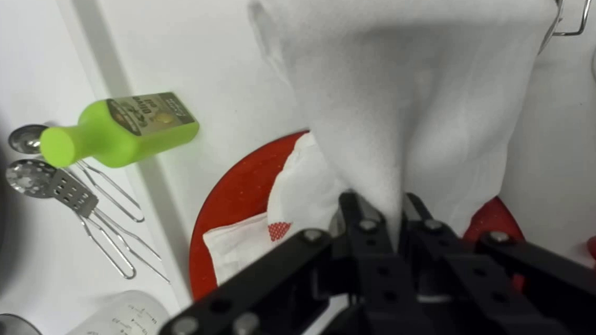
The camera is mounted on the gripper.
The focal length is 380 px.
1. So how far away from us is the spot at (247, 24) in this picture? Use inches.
~10.8 inches.
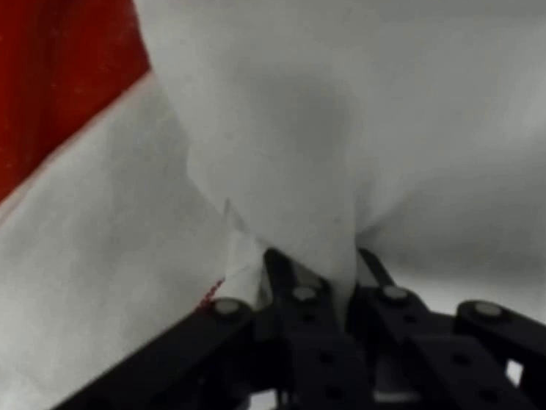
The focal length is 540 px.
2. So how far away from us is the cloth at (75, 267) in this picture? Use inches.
~6.7 inches.
